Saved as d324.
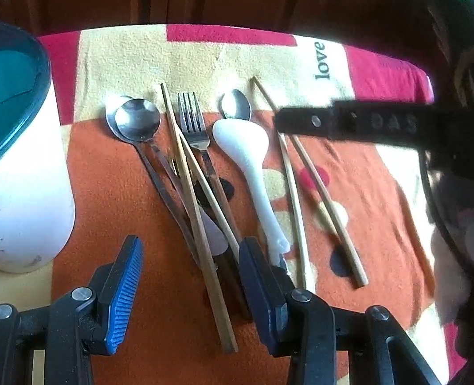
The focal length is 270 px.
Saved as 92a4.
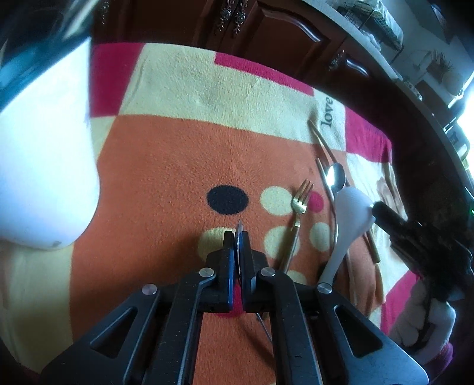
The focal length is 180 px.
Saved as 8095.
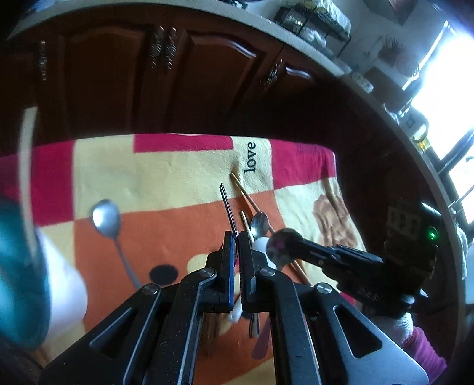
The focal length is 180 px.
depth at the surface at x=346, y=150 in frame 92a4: 271 mm.
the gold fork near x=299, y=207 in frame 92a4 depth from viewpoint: 177 mm.
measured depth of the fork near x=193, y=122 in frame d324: 247 mm.
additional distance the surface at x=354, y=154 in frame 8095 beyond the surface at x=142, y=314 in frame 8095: 639 mm.
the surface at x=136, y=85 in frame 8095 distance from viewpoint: 456 mm.
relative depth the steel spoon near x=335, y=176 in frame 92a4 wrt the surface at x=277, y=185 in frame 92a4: 32 mm.
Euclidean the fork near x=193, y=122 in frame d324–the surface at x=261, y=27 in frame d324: 589 mm.
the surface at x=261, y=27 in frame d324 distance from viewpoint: 666 mm.
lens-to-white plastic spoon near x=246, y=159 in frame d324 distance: 235 mm.
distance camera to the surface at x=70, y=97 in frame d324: 215 mm.
